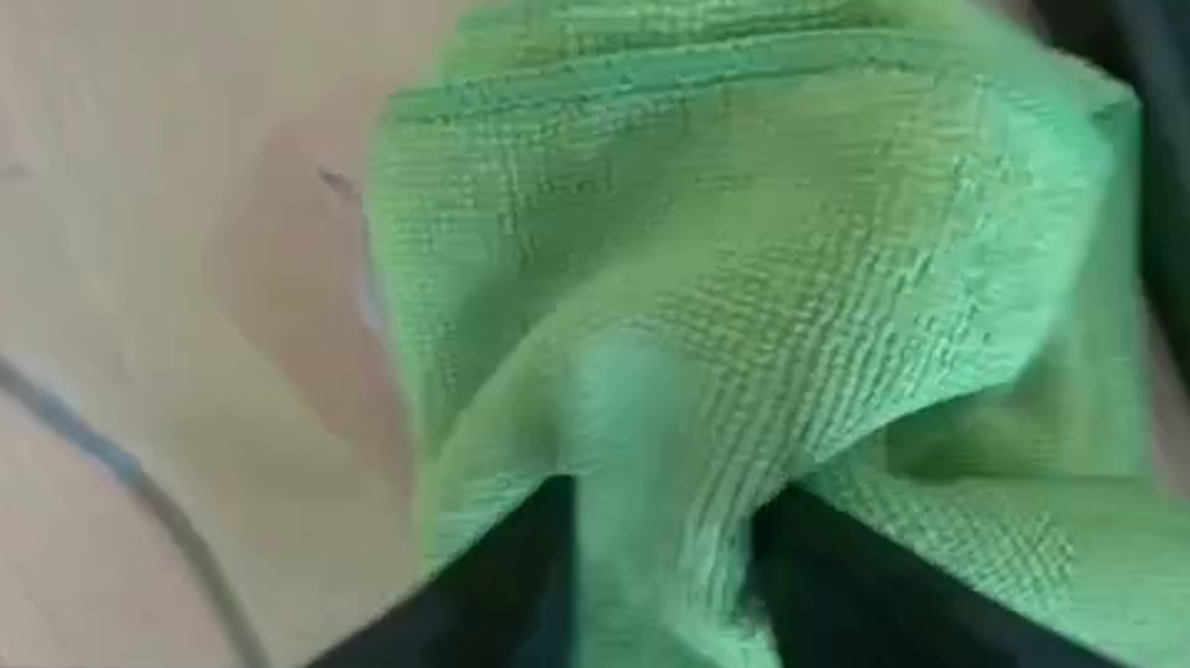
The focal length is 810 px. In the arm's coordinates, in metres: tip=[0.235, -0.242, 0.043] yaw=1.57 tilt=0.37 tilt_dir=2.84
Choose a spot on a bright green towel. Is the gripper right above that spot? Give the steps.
Bright green towel: at (798, 329)
Where the gripper would land: (679, 538)
Gap right in the image ≈ 0.011 m
Gap up in the image ≈ 0.027 m
Image right, in the arm's axes = (cos(yaw), sin(yaw)) = (cos(1.57), sin(1.57)) = (0.001, 1.000)
Image up, in the arm's axes = (-sin(yaw), cos(yaw)) = (-1.000, 0.001)
Move = gap right * image right + gap up * image up = 0.011 * (0.001, 1.000) + 0.027 * (-1.000, 0.001) = (-0.027, 0.011) m
New position = tip + move = (0.235, -0.242) + (-0.027, 0.011) = (0.208, -0.231) m
Distance to move = sqrt((-0.027)^2 + 0.011^2) = 0.029 m
Lined up (within 0.02 m)? 0.029 >= 0.02, so no
